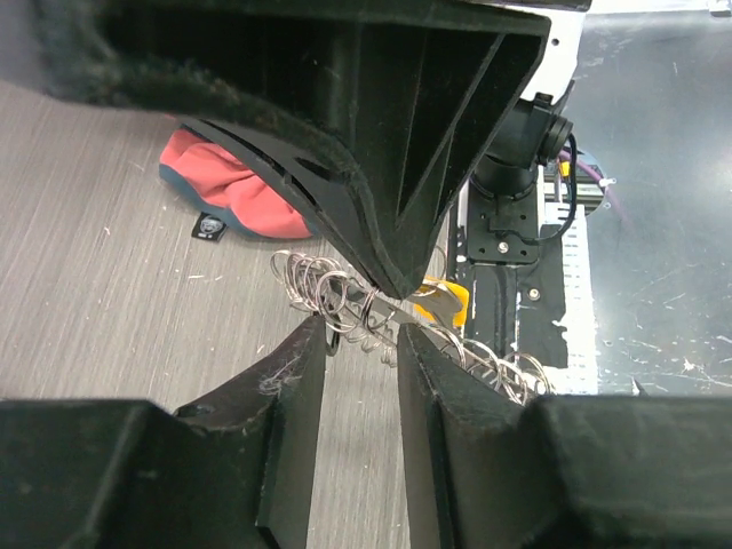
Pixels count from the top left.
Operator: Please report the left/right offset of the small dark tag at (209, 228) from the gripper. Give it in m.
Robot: left: 0.17
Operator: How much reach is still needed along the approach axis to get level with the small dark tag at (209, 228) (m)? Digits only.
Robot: 0.28
